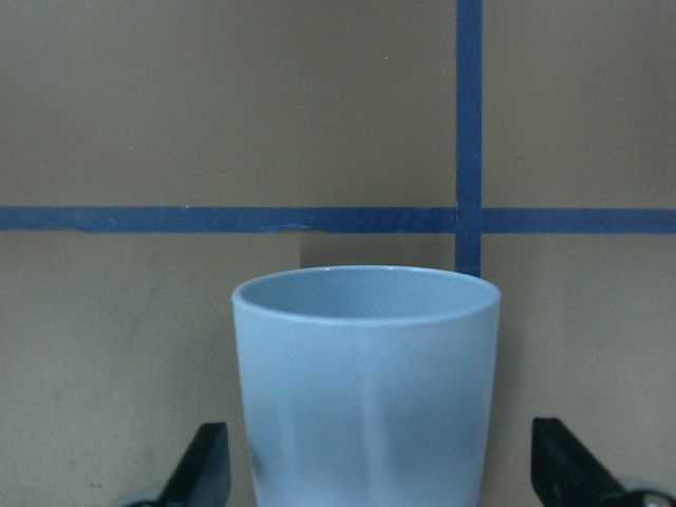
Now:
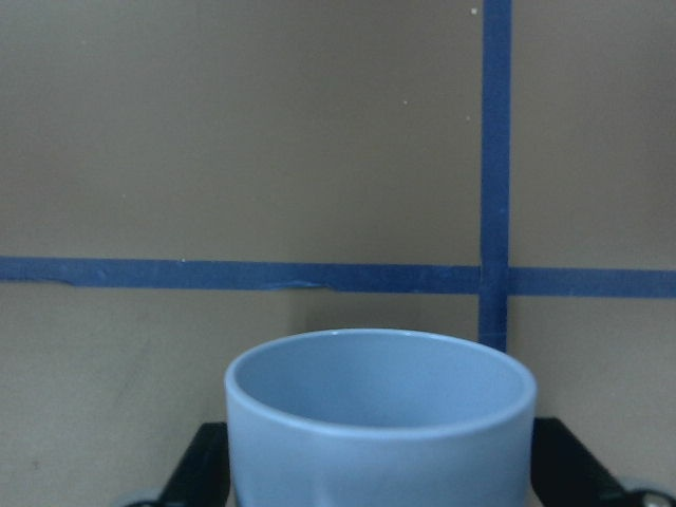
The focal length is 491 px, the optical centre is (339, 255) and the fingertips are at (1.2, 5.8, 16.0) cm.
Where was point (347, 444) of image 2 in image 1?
[339, 332]
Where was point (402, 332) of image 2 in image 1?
[387, 267]
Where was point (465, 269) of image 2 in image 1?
[442, 210]
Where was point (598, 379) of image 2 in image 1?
[562, 306]
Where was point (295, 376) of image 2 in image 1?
[292, 306]
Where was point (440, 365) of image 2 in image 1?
[421, 294]
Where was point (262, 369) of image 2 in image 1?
[264, 294]
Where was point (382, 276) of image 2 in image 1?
[369, 218]
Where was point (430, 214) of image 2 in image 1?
[410, 162]
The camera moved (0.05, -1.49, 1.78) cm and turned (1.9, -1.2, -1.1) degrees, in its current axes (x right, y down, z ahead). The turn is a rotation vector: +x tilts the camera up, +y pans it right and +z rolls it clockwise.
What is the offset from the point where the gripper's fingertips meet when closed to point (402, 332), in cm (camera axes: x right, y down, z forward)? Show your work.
Same point in image 1: (387, 267)
Lens distortion: small
Without the rotation = (387, 267) rotated by (-1.9, 1.2, 1.1) degrees = (397, 284)
Disparity in y = 284 - 332 = -48 px
Pixels from centre = 284 - 255 = 29 px
Depth = (focal length * move down - pixels from centre * move ahead) / disparity = (491 * (-1.49) - 29 * 1.78) / (-48) = (-731.59 - 51.62) / (-48) = -783.21 / (-48) = 16.3 cm
Right of the camera = (x - centre x) * depth / focal length = (402 - 339) * 16.3 / 491 = 2.1 cm
Down from the camera = (y - centre y) * depth / focal length = (332 - 255) * 16.3 / 491 = 2.6 cm
From the fingertips = (right, down, depth) - fingertips = (2.1, 2.6, 16.3) - (1.2, 5.8, 16.0) = (0.9, -3.2, 0.3) cm
Would the fingertips close on that exact spot? no
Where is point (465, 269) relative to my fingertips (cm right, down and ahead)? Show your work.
Same point in image 1: (442, 210)
Lens distortion: small
Without the rotation = (442, 210) rotated by (-1.9, 1.2, 1.1) degrees = (453, 228)
Disparity in y = 228 - 269 = -41 px
Pixels from centre = 228 - 255 = -27 px
Depth = (focal length * move down - pixels from centre * move ahead) / disparity = (491 * (-1.49) - (-27) * 1.78) / (-41) = (-731.59 - (-48.06)) / (-41) = -683.53 / (-41) = 16.7 cm
Right of the camera = (x - centre x) * depth / focal length = (465 - 339) * 16.7 / 491 = 4.3 cm
Down from the camera = (y - centre y) * depth / focal length = (269 - 255) * 16.7 / 491 = 0.5 cm
From the fingertips = (right, down, depth) - fingertips = (4.3, 0.5, 16.7) - (1.2, 5.8, 16.0) = (3.1, -5.3, 0.7) cm
Would the fingertips close on that exact spot? no
